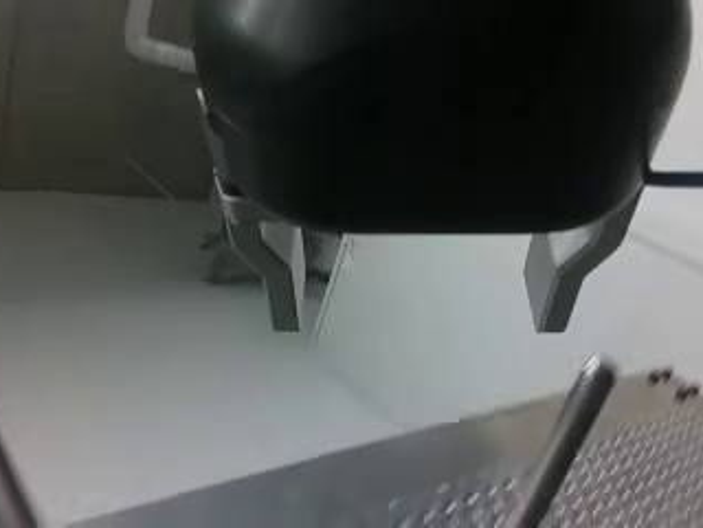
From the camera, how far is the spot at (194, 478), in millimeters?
1259 mm
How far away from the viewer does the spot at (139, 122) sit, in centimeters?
241.8 cm
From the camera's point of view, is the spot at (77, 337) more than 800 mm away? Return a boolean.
True
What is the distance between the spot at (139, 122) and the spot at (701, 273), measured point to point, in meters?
1.953 m
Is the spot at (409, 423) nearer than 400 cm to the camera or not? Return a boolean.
True
